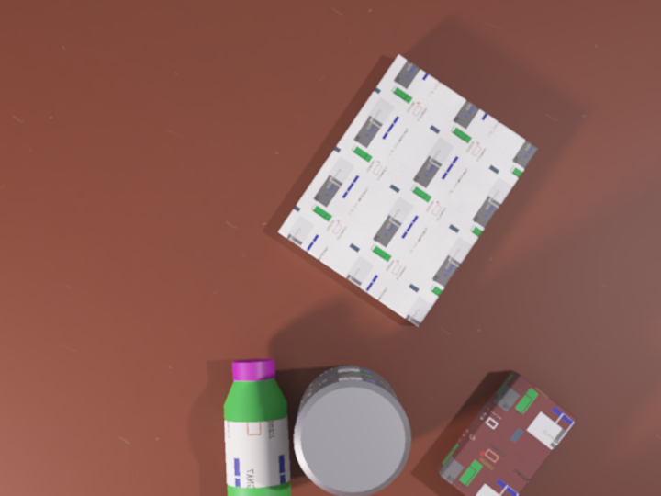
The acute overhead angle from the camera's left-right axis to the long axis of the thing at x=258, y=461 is 87 deg.
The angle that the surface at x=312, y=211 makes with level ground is 0 deg.
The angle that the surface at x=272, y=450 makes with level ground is 32 deg.
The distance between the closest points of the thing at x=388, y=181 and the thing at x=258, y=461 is 77 mm.
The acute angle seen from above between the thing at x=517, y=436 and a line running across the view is 52 deg.
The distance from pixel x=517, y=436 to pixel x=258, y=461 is 182 mm.
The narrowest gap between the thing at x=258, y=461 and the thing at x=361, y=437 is 7 mm.
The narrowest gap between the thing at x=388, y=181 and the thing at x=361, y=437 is 45 mm.
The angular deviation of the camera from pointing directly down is 1 deg.
